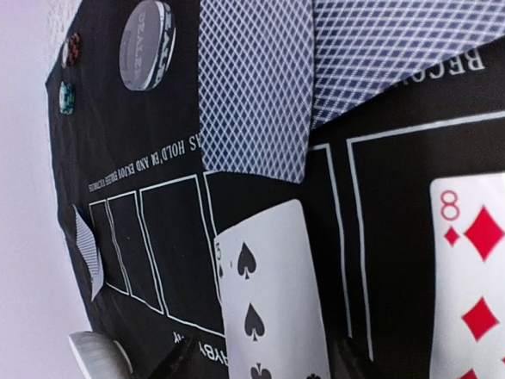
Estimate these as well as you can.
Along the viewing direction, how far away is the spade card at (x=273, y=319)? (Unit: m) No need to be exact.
Around 0.11 meters.
